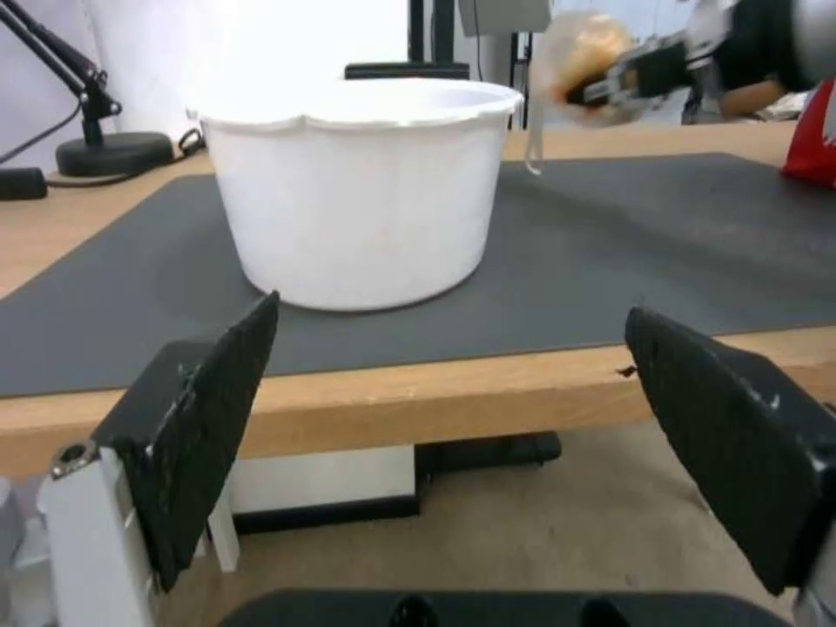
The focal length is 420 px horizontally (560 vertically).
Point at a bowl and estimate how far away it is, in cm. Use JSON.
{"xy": [356, 186], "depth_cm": 24.2}
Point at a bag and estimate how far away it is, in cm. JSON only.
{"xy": [581, 54], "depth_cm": 37.8}
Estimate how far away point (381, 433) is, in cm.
24.0
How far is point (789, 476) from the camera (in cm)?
7.2
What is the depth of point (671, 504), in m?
1.160
